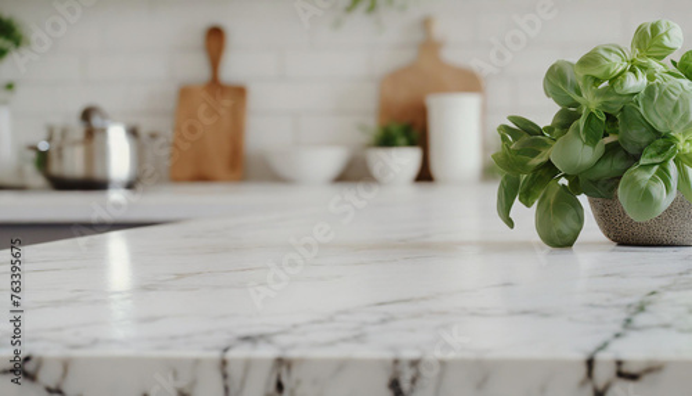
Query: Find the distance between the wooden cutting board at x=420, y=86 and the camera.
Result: 280 centimetres.
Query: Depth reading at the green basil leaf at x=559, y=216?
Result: 150 centimetres.
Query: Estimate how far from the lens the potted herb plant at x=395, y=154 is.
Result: 270 centimetres.
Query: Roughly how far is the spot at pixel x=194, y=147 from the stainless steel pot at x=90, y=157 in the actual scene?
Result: 36 centimetres.
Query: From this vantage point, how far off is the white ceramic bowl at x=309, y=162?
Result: 275 centimetres.
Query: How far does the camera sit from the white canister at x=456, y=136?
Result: 273 centimetres.
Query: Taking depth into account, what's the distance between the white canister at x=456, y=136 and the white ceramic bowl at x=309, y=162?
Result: 35 centimetres.
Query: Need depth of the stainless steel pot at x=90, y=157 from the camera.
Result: 253 centimetres.
